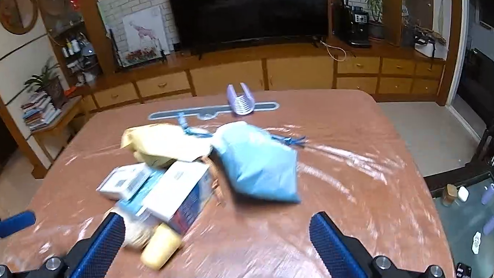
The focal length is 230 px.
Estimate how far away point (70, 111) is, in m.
1.596
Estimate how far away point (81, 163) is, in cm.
39.5
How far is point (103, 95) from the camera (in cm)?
177.7
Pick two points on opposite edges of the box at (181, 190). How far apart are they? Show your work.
Real span ≈ 6.1 cm
Edge pixels: (162, 176), (203, 207)
Span in pixels = √((203 − 162)² + (207 − 176)²) = 51 px
